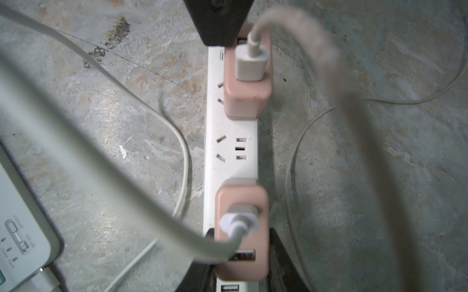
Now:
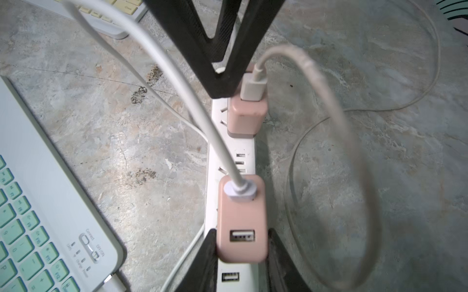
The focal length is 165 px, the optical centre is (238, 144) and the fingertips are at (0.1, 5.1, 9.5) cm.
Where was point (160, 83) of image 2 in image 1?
[123, 47]
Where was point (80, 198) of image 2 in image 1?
[9, 177]
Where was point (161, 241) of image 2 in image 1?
[105, 237]
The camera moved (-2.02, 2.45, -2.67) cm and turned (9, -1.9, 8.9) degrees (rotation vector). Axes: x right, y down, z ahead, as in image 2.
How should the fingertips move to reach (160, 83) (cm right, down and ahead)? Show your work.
Match in image 1: (123, 47)
Lens distortion: small
With the camera's turn undone = (123, 47) rotated by (-9, 1.9, -8.9) degrees = (128, 97)
Parallax in x = 128 - 160 = -32 px
Pixels from centre = 128 - 238 = -110 px
Depth = (focal length * move right - pixels from centre * move ahead) / parallax = (165 * (-2.02) - (-110) * (-2.67)) / (-32) = (-333.3 - 293.7) / (-32) = -627 / (-32) = 19.6 cm
Right of the camera ≈ -9.3 cm
Down from the camera ≈ -6.8 cm
Offset = (right, down, depth) - fingertips = (-9.3, -6.8, 19.6) - (0.1, 5.1, 9.5) = (-9.4, -11.9, 10.1) cm
Is that point where the fingertips would close? no
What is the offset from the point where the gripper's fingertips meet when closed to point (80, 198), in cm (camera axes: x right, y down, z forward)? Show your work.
Match in image 1: (9, 177)
Lens distortion: small
With the camera's turn undone = (9, 177) rotated by (-9, 1.9, -8.9) degrees = (21, 239)
Parallax in x = 21 - 80 = -59 px
Pixels from centre = 21 - 238 = -217 px
Depth = (focal length * move right - pixels from centre * move ahead) / parallax = (165 * (-2.02) - (-217) * (-2.67)) / (-59) = (-333.3 - 579.39) / (-59) = -912.69 / (-59) = 15.5 cm
Right of the camera ≈ -14.9 cm
Down from the camera ≈ 4.8 cm
Offset = (right, down, depth) - fingertips = (-14.9, 4.8, 15.5) - (0.1, 5.1, 9.5) = (-15.0, -0.3, 6.0) cm
Is that point where the fingertips would close? no
